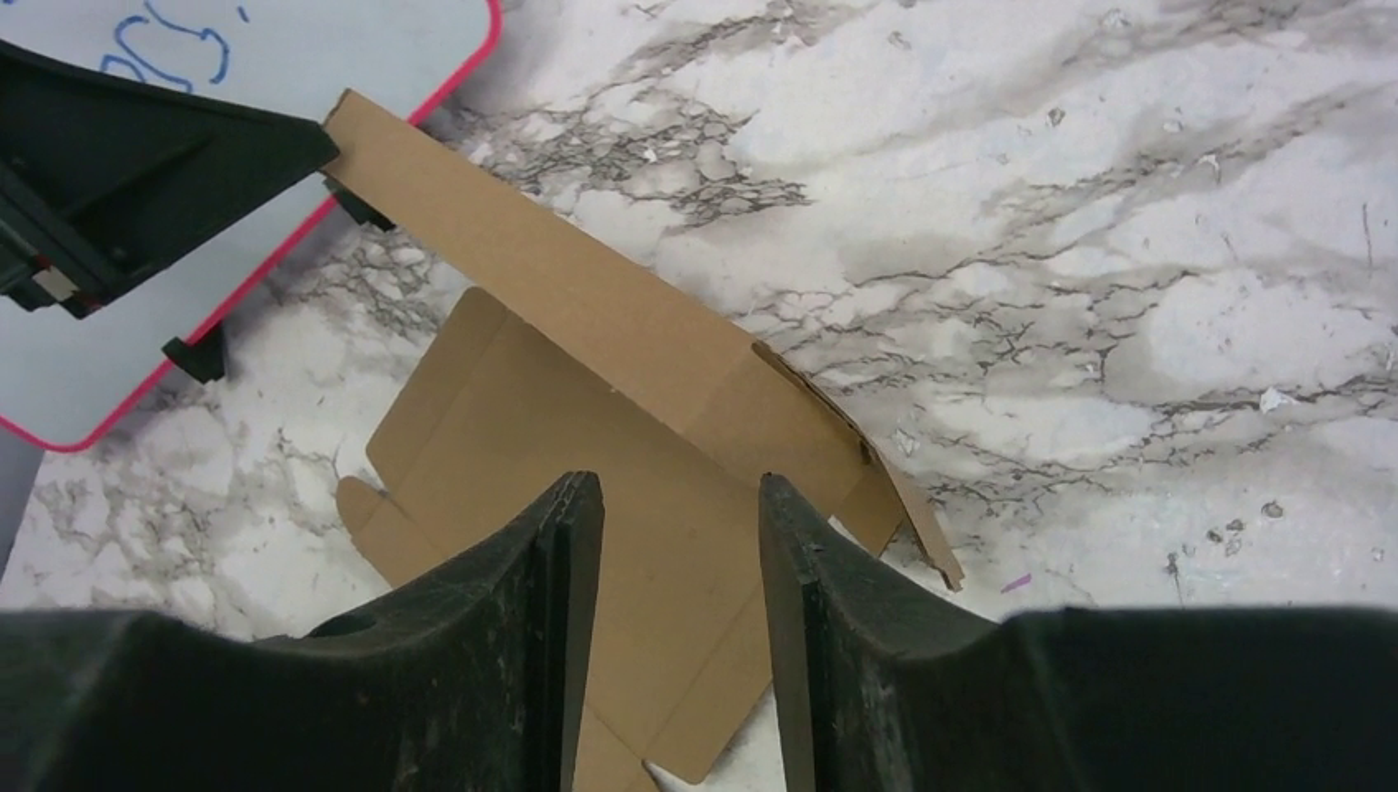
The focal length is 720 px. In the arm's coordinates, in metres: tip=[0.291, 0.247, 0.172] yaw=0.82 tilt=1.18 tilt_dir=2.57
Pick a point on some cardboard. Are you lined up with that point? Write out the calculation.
Cardboard: at (638, 391)
Going straight down, the gripper lands at: (847, 541)
Error right in the image ≈ -0.017 m
Error up in the image ≈ 0.027 m
Image right, in the arm's axes = (cos(yaw), sin(yaw)) = (cos(0.82), sin(0.82)) = (0.682, 0.731)
Image up, in the arm's axes = (-sin(yaw), cos(yaw)) = (-0.731, 0.682)
Move = error right × image right + error up × image up = -0.017 × (0.682, 0.731) + 0.027 × (-0.731, 0.682) = (-0.031, 0.006) m
Goal = tip + move = (0.291, 0.247) + (-0.031, 0.006) = (0.260, 0.253) m
Length of the move = √((-0.031)² + 0.006²) = 0.032 m
Lined up (within 0.02 m)? 0.032 ≥ 0.02, so no
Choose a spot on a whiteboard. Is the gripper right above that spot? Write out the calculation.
Whiteboard: at (264, 53)
Going straight down, the gripper lands at: (847, 541)
Error right in the image ≈ -0.268 m
Error up in the image ≈ 0.255 m
Image right, in the arm's axes = (cos(yaw), sin(yaw)) = (cos(0.82), sin(0.82)) = (0.682, 0.731)
Image up, in the arm's axes = (-sin(yaw), cos(yaw)) = (-0.731, 0.682)
Move = error right × image right + error up × image up = -0.268 × (0.682, 0.731) + 0.255 × (-0.731, 0.682) = (-0.369, -0.022) m
Goal = tip + move = (0.291, 0.247) + (-0.369, -0.022) = (-0.078, 0.225) m
Length of the move = √((-0.369)² + (-0.022)²) = 0.370 m
Lined up (within 0.02 m)? 0.370 ≥ 0.02, so no
